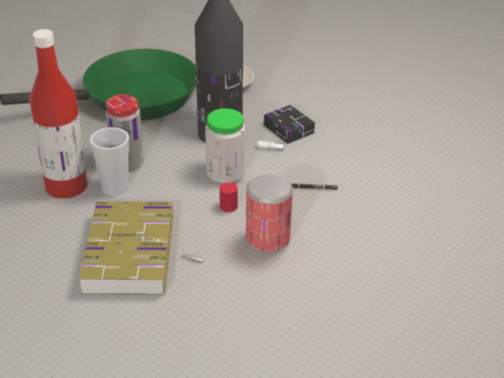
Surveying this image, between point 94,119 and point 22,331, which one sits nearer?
point 22,331

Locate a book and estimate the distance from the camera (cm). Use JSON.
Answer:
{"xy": [127, 249], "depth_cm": 130.2}

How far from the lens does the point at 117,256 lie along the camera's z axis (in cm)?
128.8

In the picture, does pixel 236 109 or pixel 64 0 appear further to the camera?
pixel 64 0

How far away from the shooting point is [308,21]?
79.17 inches

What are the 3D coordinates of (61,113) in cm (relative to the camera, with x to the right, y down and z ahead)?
(-31.1, -12.3, 135.1)

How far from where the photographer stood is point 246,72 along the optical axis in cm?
177.6

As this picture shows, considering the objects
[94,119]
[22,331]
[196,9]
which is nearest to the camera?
[22,331]

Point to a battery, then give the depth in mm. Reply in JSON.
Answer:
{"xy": [270, 146], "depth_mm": 1571}

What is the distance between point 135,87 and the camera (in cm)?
174.6

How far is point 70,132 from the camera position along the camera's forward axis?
1.381m

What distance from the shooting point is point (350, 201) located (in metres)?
1.459

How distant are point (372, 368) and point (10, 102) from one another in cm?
87.0

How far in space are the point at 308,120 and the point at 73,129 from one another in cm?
47.0

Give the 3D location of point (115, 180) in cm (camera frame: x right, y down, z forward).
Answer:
(-23.8, -1.4, 143.6)

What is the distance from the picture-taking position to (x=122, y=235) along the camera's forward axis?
4.353 ft

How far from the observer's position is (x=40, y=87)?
4.370ft

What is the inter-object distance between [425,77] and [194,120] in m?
0.528

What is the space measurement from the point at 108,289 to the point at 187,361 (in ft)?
0.607
